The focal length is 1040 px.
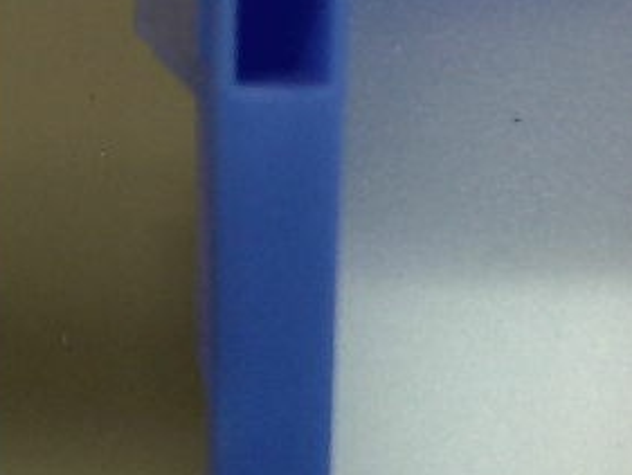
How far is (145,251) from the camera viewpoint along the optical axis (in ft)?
1.176

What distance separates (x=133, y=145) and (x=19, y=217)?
1.85 inches

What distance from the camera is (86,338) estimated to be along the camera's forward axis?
36.3 cm

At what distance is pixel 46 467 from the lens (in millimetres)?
371

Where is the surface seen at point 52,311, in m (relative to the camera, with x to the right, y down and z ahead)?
(-0.093, 0.026, 0.359)

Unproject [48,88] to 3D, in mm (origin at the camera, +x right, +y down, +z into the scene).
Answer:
(-89, -50, 342)

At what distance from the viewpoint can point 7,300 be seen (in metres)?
0.356

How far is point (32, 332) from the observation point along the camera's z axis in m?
0.360

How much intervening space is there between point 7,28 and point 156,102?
0.055m

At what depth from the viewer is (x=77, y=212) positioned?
1.157ft

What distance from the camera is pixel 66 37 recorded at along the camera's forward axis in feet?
1.114

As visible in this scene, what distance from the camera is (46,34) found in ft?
1.111

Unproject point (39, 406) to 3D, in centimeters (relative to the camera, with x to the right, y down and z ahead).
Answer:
(-10.0, 6.1, 36.6)

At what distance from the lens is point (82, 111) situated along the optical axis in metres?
0.345
